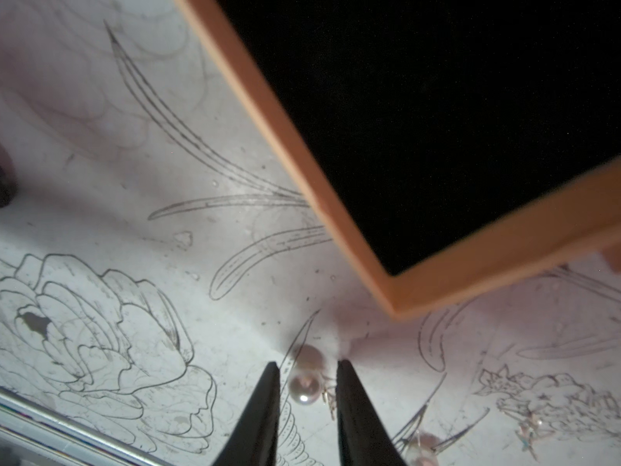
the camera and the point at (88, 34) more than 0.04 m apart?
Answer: yes
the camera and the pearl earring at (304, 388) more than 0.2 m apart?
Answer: no
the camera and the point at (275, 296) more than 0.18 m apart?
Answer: no
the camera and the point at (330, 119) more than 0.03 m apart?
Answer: yes
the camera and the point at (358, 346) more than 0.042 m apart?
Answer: yes
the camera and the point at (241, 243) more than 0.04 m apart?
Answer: yes
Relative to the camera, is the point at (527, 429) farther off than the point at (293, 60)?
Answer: yes
